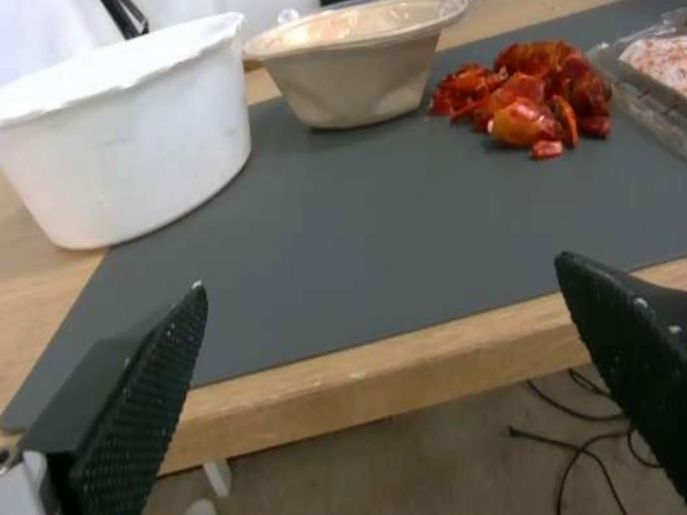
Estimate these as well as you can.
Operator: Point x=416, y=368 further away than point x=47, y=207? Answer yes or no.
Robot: no
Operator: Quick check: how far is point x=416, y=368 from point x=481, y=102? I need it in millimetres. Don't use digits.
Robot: two hundred eight millimetres
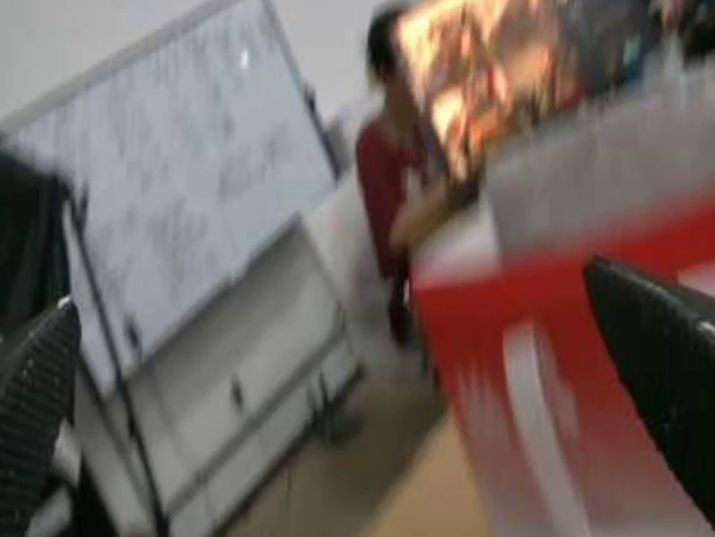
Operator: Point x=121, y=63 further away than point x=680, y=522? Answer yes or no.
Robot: yes
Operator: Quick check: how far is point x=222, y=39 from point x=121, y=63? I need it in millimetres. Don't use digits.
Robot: four hundred fifty-one millimetres
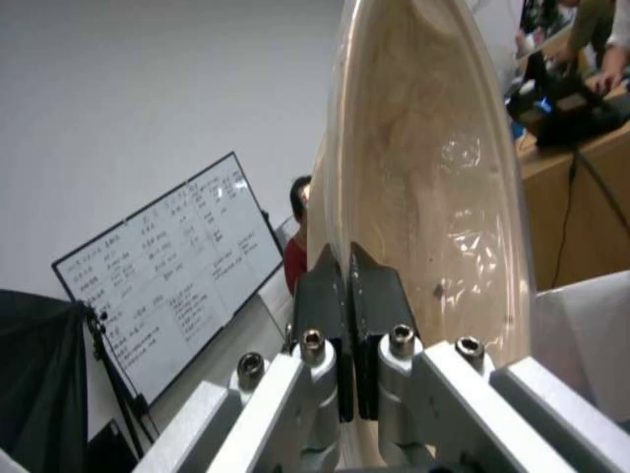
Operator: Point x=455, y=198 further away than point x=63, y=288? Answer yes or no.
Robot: no
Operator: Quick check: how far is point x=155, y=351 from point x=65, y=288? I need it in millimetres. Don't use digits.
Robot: five hundred seventy-five millimetres
